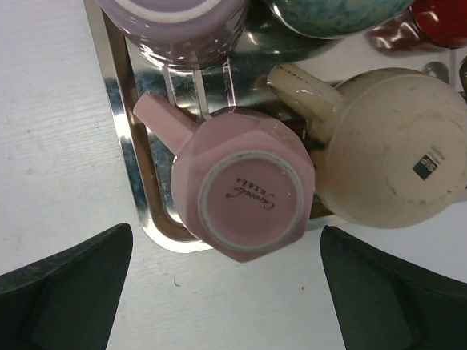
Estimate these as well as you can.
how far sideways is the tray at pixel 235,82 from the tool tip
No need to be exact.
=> Right: 5 mm.
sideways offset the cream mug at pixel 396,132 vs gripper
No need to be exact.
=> Right: 87 mm.
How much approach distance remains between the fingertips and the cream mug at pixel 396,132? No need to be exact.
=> 44 mm.
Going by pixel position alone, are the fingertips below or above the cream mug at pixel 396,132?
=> Below.
